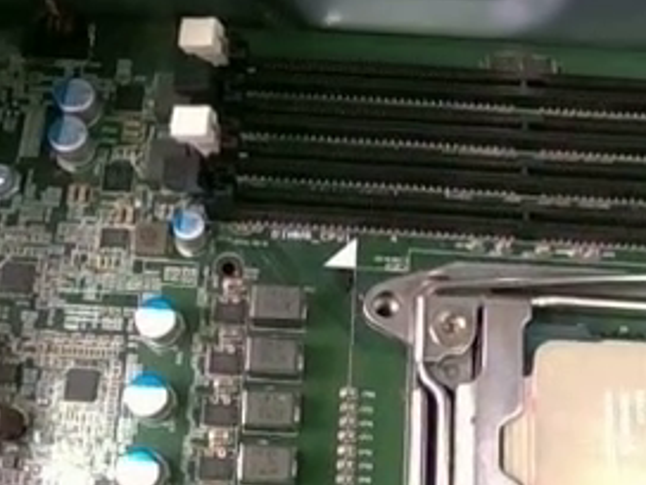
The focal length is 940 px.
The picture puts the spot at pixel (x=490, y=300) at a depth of 18.4 cm.
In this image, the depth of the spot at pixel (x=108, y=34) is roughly 20.9 cm.
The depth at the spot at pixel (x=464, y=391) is 17.9 cm.
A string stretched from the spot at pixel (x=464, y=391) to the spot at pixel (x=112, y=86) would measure 9.9 cm.
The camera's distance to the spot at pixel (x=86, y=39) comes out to 20.8 cm.
